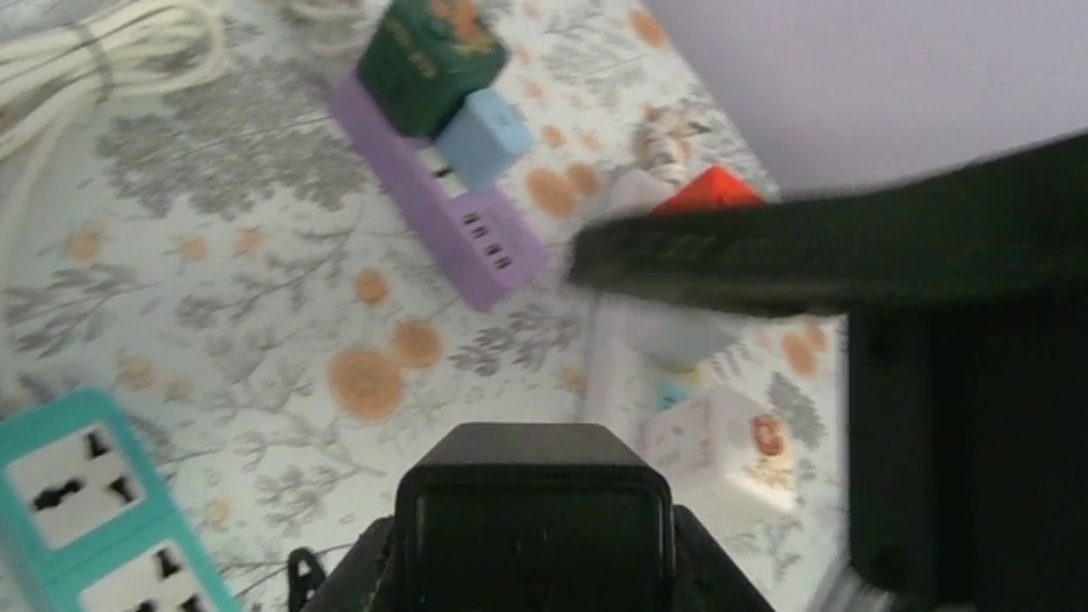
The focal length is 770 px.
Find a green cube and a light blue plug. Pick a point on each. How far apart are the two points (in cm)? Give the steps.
Green cube: at (434, 54), depth ≈ 39.7 cm
Light blue plug: at (486, 137), depth ≈ 42.3 cm
Offset in the image plane ≈ 4.6 cm
Depth offset = 42.3 - 39.7 = 2.6 cm
Straight-line distance = √(offset in the image plane² + depth offset²) = √(4.6² + 2.6²) = 5.3 cm
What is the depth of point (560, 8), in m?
0.673
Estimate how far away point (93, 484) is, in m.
0.268
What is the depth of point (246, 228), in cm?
38.8
